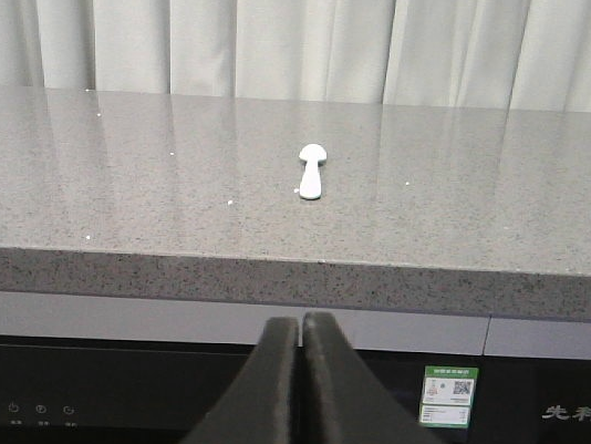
[INFO] the spoon seen at (309, 171) or point (72, 365) nearer camera: point (72, 365)
[INFO] point (475, 196) or point (32, 270) nearer camera: point (32, 270)
[INFO] point-to-point distance point (475, 196)–point (374, 269) (meters): 0.199
[INFO] depth at point (424, 390) (meters): 0.480
[INFO] point (258, 265) camera depth (meters): 0.425
